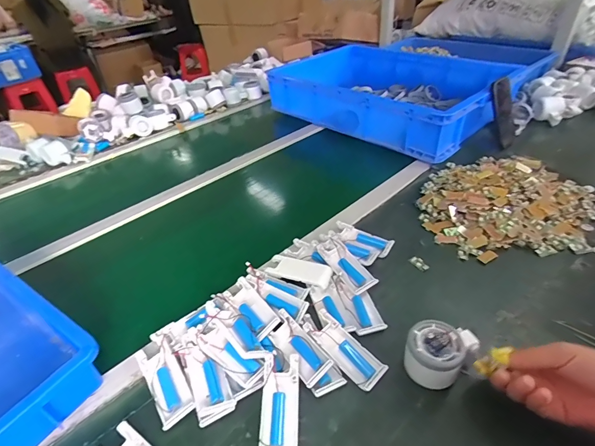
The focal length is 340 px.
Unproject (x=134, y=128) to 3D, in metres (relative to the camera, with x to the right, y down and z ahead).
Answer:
(-0.466, -0.269, 0.970)

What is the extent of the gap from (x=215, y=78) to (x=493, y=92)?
36.73 inches

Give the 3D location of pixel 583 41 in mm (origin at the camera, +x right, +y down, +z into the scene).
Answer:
(927, -588, 1099)

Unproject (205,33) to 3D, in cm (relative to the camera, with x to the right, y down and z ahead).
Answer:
(-50.9, -104.6, 187.0)

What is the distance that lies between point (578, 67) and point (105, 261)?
4.531 ft

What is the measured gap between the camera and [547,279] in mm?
493

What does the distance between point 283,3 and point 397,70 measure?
86.3cm

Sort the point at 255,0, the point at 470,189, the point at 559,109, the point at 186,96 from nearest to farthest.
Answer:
the point at 470,189
the point at 559,109
the point at 186,96
the point at 255,0

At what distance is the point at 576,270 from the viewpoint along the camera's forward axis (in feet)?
1.639

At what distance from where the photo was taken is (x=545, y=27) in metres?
1.157

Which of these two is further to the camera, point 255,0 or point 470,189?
point 255,0

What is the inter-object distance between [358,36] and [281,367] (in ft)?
5.039

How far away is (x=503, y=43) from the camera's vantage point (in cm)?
115.5

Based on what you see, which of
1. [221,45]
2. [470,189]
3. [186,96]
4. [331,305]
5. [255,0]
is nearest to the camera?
[331,305]

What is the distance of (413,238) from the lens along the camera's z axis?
570 millimetres

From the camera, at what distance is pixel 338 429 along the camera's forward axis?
36.0cm

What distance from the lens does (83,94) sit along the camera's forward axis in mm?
999

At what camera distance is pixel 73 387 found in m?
0.376

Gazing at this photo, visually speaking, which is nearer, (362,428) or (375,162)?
(362,428)

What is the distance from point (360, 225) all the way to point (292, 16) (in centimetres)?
149.3

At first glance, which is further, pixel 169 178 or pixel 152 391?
pixel 169 178

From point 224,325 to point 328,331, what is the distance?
0.132 m

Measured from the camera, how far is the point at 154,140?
997mm
